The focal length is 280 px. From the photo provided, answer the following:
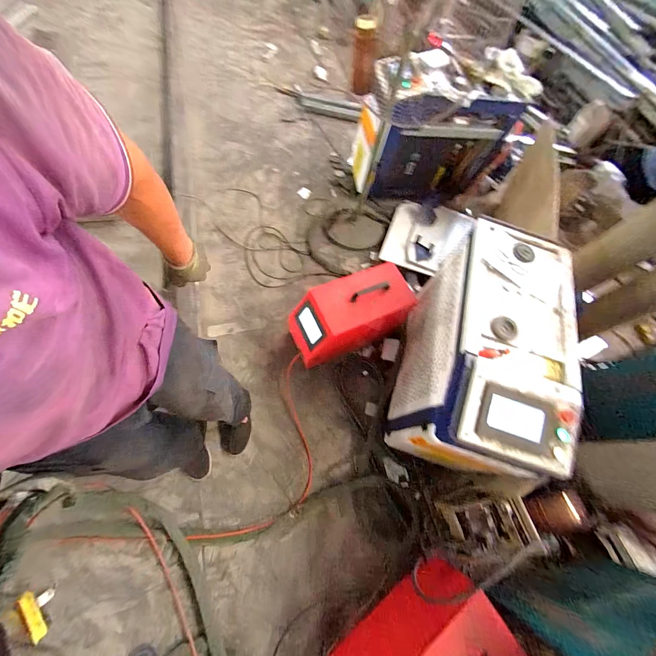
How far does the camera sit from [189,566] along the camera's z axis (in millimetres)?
1102

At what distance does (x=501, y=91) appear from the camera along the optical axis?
146.3 cm

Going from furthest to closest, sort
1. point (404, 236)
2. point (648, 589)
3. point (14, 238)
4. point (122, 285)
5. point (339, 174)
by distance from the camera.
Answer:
point (339, 174)
point (404, 236)
point (648, 589)
point (122, 285)
point (14, 238)

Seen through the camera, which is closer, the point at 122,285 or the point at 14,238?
the point at 14,238

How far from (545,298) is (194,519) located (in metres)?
1.61

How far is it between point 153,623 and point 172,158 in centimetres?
243.1

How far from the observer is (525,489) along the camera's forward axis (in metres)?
1.05

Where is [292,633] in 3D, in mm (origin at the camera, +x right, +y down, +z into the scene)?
(-130, 1136, 1045)

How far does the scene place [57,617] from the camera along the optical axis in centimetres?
101.9

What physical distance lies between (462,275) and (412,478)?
944 mm

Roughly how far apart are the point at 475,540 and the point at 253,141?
2.71m

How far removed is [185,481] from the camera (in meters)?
1.22

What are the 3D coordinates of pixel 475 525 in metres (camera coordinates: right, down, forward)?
(0.543, 0.725, 1.030)

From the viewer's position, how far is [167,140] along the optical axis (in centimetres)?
189.4

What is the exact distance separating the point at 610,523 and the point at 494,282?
3.950ft

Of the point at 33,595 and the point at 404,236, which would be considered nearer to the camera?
the point at 33,595

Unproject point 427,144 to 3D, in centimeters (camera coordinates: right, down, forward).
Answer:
(59.6, -110.0, 167.0)

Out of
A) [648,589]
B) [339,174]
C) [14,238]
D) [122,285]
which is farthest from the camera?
[339,174]

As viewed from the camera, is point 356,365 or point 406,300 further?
point 356,365

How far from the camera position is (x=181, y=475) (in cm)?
123.4

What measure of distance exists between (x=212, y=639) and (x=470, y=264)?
1.68 meters

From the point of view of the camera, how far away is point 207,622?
1.05m

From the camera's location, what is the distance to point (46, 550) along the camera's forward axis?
1.06 meters
